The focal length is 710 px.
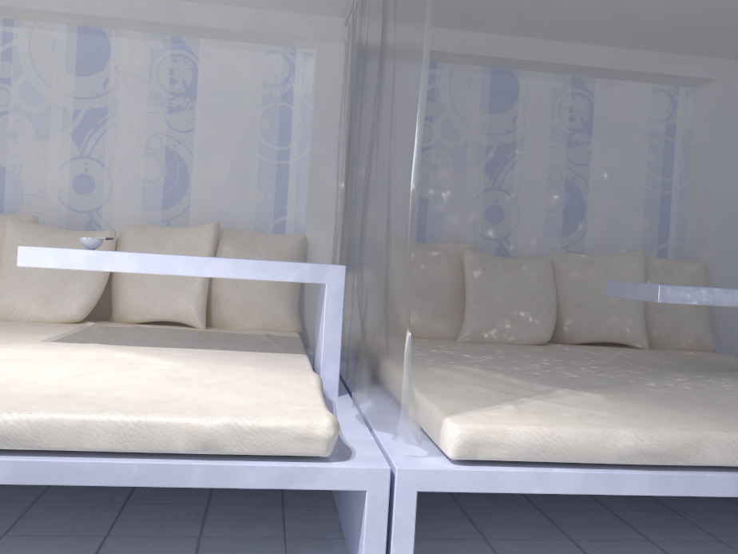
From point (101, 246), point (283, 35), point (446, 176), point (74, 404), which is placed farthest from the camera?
point (446, 176)

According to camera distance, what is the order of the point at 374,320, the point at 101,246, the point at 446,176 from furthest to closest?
the point at 446,176
the point at 101,246
the point at 374,320

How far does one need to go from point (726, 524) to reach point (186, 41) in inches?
127

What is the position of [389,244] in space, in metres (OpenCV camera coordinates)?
(0.05, -0.08, 1.81)

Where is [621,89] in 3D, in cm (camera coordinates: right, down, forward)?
(144, -107, 404)

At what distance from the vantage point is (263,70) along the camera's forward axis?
375cm

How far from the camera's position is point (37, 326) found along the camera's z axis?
3.05m

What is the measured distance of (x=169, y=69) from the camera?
3686 millimetres

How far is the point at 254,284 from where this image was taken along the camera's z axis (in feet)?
11.3

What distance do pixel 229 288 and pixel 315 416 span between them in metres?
1.84

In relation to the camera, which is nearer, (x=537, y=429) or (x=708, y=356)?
(x=537, y=429)

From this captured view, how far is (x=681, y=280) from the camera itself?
3794mm

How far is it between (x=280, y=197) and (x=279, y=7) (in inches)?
37.6

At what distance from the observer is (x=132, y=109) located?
3.67m

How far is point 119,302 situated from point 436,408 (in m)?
2.04

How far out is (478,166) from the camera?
393 cm

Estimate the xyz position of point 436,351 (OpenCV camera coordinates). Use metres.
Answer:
(0.29, 0.31, 3.00)

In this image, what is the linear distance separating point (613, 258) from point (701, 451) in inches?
83.7

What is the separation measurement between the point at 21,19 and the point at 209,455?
293cm

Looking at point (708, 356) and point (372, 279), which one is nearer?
point (372, 279)

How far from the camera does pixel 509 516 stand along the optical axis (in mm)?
2235

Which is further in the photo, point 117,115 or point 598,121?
point 598,121

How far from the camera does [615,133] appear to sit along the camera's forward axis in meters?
4.04
